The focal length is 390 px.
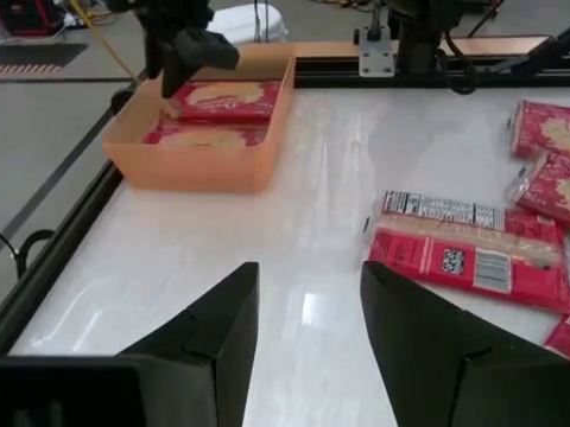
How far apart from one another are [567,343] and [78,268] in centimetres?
41.8

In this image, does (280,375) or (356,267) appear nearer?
(280,375)

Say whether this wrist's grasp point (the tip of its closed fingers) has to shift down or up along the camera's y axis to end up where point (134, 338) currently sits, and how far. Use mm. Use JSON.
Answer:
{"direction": "down", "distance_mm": 84}

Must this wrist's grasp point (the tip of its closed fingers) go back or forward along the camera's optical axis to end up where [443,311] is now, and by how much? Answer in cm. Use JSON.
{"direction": "back", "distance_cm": 3.5}

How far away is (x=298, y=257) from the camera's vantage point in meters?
0.36

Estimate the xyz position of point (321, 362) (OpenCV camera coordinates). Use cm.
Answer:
(2.7, 11.3, 29.0)

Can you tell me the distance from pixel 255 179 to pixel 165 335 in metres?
0.35

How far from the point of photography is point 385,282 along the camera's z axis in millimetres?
89

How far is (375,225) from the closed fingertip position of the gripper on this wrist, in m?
0.27

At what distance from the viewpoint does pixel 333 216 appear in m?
0.40

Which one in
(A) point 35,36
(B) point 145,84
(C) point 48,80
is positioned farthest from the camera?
(A) point 35,36

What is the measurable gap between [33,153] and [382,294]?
2.48m

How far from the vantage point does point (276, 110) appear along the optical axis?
427mm

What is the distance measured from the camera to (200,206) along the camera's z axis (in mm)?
421

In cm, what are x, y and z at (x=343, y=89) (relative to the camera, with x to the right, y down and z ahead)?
(8.6, -18.3, 57.2)

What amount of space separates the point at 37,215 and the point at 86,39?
87.95 inches

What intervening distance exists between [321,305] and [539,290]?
173 mm

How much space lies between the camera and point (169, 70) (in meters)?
0.41

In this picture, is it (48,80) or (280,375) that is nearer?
(280,375)

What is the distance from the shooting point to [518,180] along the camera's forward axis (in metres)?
0.39

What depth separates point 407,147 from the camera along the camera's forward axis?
465 millimetres

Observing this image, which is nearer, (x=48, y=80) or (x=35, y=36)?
(x=48, y=80)

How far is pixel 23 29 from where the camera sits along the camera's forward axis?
3347 mm

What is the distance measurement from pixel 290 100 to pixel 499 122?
27.5 cm

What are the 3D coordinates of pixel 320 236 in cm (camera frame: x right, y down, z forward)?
(3.4, 2.3, 37.8)

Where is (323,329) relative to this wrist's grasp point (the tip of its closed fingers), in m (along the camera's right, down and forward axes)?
(0.023, 0.073, 0.199)

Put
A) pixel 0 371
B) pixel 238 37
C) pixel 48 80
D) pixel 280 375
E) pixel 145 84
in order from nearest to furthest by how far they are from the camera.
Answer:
pixel 0 371 < pixel 280 375 < pixel 145 84 < pixel 238 37 < pixel 48 80
